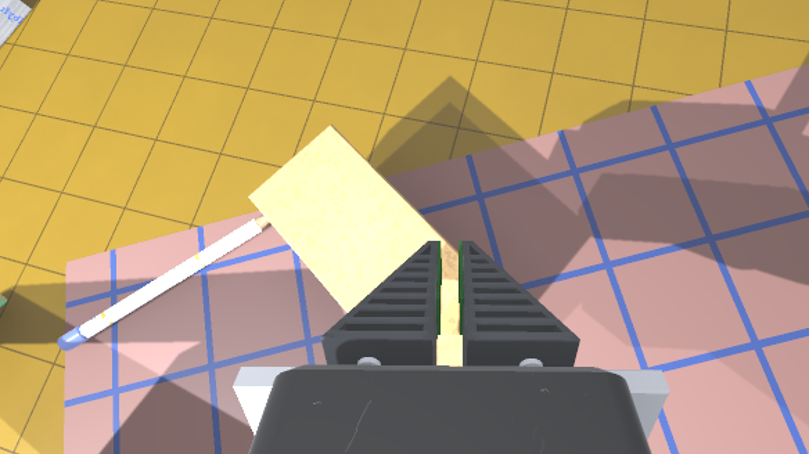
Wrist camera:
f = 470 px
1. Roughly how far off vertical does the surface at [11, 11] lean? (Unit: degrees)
0
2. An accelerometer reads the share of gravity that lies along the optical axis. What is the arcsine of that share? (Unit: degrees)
72
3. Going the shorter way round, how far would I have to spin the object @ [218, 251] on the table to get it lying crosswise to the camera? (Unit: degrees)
31
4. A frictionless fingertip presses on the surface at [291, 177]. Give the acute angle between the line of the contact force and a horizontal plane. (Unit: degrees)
90
